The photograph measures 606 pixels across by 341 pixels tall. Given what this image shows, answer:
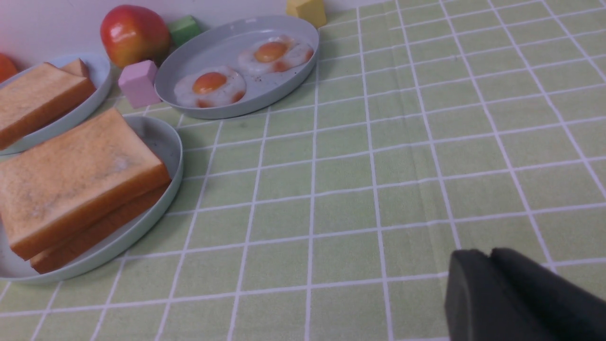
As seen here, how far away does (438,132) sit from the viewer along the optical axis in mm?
350

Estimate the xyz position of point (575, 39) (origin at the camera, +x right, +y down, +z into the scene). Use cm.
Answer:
(24.3, -12.8, 39.7)

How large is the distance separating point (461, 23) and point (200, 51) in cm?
30.8

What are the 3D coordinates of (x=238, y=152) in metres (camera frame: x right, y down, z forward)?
(-0.067, -0.024, 0.392)

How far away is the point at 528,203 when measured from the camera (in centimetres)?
28.3

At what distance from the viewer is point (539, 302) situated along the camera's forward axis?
0.283 ft

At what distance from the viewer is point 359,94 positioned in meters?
0.413

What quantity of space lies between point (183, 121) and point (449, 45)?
0.929 feet

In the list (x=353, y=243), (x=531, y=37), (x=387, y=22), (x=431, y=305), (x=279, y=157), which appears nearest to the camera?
(x=431, y=305)

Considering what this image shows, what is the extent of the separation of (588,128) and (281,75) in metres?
0.289

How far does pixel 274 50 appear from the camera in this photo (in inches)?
19.47

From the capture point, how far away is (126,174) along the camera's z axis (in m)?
0.332

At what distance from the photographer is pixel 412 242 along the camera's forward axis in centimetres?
28.2

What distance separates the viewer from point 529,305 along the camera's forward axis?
87 millimetres

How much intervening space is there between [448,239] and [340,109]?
174 millimetres

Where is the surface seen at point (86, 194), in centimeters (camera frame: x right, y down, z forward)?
(-16.8, 1.2, 32.2)

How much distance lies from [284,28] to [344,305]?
0.374 m

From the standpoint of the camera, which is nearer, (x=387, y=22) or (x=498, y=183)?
(x=498, y=183)

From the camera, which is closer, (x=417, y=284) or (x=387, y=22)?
(x=417, y=284)

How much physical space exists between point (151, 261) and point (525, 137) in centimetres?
29.5

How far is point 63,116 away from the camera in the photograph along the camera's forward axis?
0.478 m

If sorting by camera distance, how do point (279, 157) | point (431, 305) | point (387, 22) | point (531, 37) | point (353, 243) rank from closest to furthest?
point (431, 305), point (353, 243), point (279, 157), point (531, 37), point (387, 22)

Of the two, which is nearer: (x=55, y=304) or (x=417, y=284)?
(x=417, y=284)
